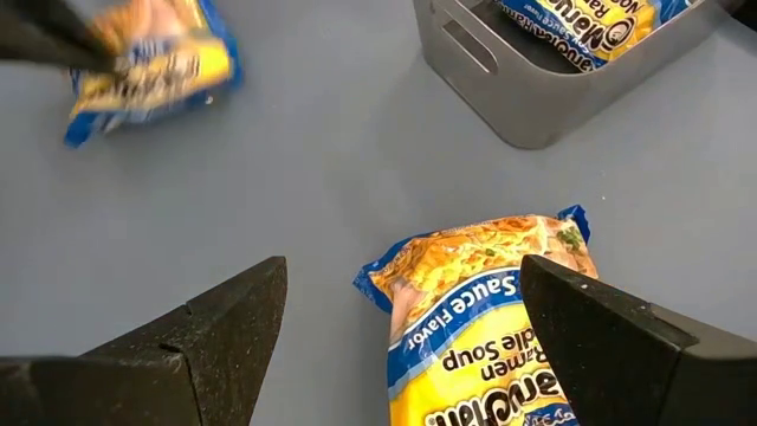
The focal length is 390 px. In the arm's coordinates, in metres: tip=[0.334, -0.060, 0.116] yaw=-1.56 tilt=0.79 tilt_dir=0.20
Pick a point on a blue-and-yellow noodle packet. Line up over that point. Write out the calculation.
Blue-and-yellow noodle packet: at (468, 372)
Spot straight below the gripper: (430, 319)
Error right in the picture: about 0.016 m
Error up in the picture: about -0.023 m
Picture right, in the arm's axes = (cos(yaw), sin(yaw)) = (cos(-1.56), sin(-1.56)) = (0.011, -1.000)
Picture up, in the arm's axes = (-sin(yaw), cos(yaw)) = (1.000, 0.011)
Move = error right * picture right + error up * picture up = 0.016 * (0.011, -1.000) + (-0.023) * (1.000, 0.011) = (-0.023, -0.016) m
Goal = tip + move = (0.334, -0.060) + (-0.023, -0.016) = (0.311, -0.076) m
Length of the move = sqrt((-0.023)^2 + (-0.016)^2) = 0.028 m
Lined up to begin with (within 0.02 m)? 0.028 >= 0.02, so no
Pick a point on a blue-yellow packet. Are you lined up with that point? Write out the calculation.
Blue-yellow packet: at (593, 28)
Spot straight below the gripper: (430, 319)
Error right in the picture: about 0.110 m
Error up in the picture: about 0.174 m
Picture right, in the arm's axes = (cos(yaw), sin(yaw)) = (cos(-1.56), sin(-1.56)) = (0.011, -1.000)
Picture up, in the arm's axes = (-sin(yaw), cos(yaw)) = (1.000, 0.011)
Move = error right * picture right + error up * picture up = 0.110 * (0.011, -1.000) + 0.174 * (1.000, 0.011) = (0.175, -0.108) m
Goal = tip + move = (0.334, -0.060) + (0.175, -0.108) = (0.509, -0.168) m
Length of the move = sqrt(0.175^2 + (-0.108)^2) = 0.206 m
Lined up (within 0.02 m)? 0.206 >= 0.02, so no
